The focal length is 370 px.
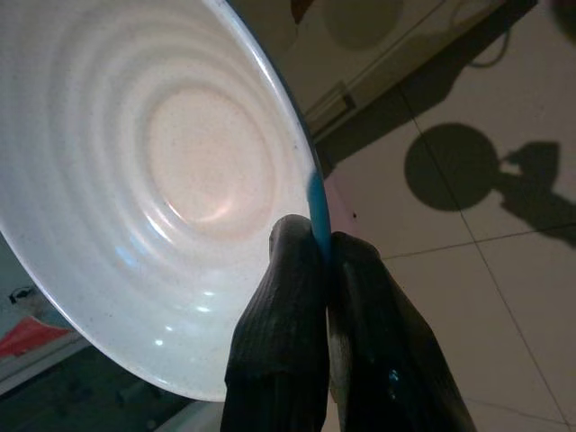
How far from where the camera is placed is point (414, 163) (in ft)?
3.207

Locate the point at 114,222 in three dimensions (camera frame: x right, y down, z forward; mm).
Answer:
(-86, 3, 176)

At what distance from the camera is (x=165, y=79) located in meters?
0.137

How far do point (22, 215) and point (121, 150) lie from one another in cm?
5.3

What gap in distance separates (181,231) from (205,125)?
5.6 cm

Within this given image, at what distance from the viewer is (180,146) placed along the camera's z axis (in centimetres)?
15.6

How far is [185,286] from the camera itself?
0.568 ft

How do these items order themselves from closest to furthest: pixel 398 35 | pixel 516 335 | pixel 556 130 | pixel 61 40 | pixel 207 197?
pixel 61 40 → pixel 207 197 → pixel 398 35 → pixel 556 130 → pixel 516 335

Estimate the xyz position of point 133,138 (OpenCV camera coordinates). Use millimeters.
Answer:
(-70, -35, 161)

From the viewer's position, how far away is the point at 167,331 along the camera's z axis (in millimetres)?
168

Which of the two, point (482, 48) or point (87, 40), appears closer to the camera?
point (87, 40)

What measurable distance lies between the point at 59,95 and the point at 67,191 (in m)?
0.045

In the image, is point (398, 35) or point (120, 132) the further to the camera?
point (398, 35)

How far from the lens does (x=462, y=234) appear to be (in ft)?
3.157

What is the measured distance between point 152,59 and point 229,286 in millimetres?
97

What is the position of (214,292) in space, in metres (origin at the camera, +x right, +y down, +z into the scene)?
(-0.036, 0.035, 0.168)

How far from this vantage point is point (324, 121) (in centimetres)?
73.7

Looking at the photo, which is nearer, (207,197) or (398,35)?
(207,197)

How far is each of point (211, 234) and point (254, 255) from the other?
0.089 ft

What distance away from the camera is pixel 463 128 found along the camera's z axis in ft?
2.791

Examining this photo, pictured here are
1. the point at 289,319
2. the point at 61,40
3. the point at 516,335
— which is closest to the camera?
the point at 289,319

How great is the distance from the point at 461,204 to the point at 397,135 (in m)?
0.245

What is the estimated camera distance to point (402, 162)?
3.293 ft
